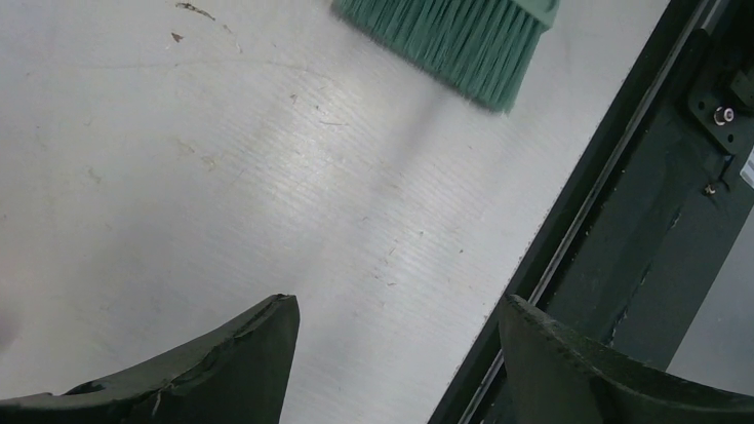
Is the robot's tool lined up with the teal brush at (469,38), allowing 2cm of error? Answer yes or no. No
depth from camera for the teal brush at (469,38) 26.4cm
